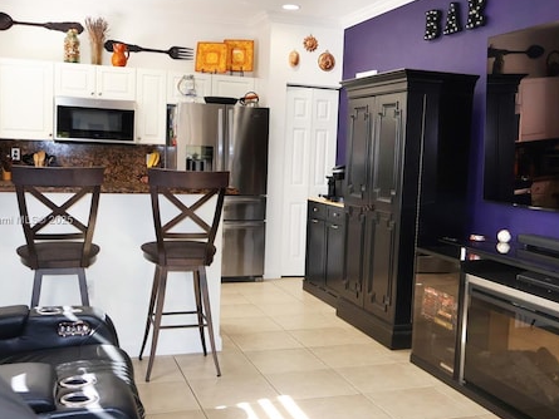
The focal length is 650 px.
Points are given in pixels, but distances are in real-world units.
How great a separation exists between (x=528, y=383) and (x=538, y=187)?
3.74 feet

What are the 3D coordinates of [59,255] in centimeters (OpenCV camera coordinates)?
(-116, 24, 350)

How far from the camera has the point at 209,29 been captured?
7.09 m

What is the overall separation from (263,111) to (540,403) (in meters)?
4.21

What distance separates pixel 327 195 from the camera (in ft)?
20.9

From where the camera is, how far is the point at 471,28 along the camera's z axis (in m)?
4.59

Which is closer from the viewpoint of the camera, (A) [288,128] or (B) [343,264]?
(B) [343,264]

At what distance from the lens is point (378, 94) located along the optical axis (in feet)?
15.2

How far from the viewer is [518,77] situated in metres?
3.82

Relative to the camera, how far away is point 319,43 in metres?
6.78

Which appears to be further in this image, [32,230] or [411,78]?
[411,78]

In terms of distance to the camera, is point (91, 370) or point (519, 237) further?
point (519, 237)

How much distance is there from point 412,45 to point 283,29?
1694 mm

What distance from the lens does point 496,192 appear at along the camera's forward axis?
404 centimetres

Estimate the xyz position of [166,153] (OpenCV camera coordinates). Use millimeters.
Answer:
(-1164, -576, 6798)

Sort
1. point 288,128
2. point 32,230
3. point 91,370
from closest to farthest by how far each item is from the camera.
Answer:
point 91,370 → point 32,230 → point 288,128

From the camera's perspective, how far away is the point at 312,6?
6.20 metres

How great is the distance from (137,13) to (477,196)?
4.17 meters

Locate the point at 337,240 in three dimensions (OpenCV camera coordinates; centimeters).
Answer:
(49, 26, 545)

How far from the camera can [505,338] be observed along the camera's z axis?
10.7 ft

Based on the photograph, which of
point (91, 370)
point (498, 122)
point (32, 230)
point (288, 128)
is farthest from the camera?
point (288, 128)

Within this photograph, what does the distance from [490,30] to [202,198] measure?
91.2 inches

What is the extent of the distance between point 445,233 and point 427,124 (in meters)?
0.75
